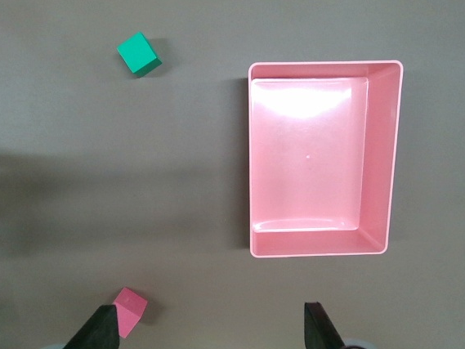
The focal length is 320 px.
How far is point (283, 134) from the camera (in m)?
0.604
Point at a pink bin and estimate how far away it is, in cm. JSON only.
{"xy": [324, 118], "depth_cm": 59.8}
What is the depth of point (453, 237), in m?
0.658
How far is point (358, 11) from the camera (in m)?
0.557
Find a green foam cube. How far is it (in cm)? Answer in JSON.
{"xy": [136, 51], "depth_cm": 52.1}
